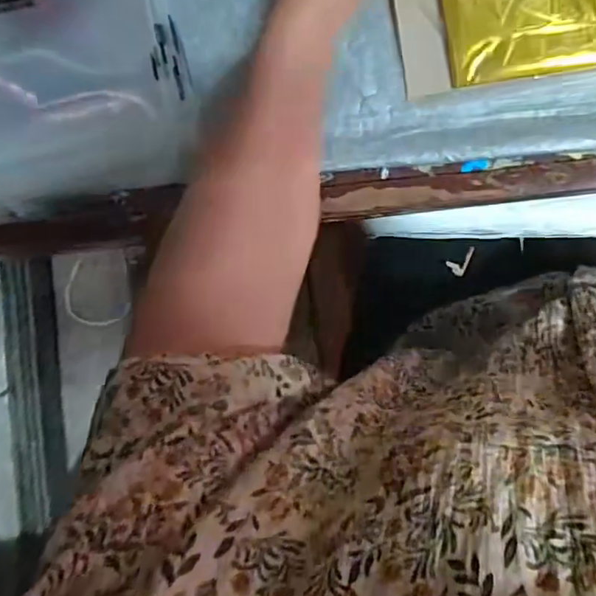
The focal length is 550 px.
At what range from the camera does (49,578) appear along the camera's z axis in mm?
243

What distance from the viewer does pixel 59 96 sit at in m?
0.401

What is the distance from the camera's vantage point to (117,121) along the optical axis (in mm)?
401

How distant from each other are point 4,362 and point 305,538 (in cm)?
106.5

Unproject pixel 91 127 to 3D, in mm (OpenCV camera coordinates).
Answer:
(-138, -122, 405)

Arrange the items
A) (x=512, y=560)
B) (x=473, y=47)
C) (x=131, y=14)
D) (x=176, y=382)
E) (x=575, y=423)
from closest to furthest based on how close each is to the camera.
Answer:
(x=512, y=560) → (x=575, y=423) → (x=176, y=382) → (x=473, y=47) → (x=131, y=14)

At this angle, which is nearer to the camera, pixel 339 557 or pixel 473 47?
pixel 339 557

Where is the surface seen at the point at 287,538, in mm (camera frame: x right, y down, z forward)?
(0, 93, 247)

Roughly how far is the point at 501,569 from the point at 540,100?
0.903 feet

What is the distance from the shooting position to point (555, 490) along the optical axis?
0.699 ft

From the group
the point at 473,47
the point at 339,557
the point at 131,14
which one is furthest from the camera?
the point at 131,14

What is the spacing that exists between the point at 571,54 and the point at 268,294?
0.823 feet

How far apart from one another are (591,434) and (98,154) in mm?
359

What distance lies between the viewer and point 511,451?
9.02 inches

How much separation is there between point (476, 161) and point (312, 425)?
0.196 m

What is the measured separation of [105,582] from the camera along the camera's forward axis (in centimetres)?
23.8

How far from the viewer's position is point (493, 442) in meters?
0.235

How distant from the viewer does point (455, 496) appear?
22.0 cm

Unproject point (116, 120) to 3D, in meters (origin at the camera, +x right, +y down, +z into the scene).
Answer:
(-0.121, -0.127, 0.401)

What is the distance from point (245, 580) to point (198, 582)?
17mm

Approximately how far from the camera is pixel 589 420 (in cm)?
24.8

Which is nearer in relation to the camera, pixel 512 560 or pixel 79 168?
pixel 512 560

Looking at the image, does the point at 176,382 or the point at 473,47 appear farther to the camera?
the point at 473,47
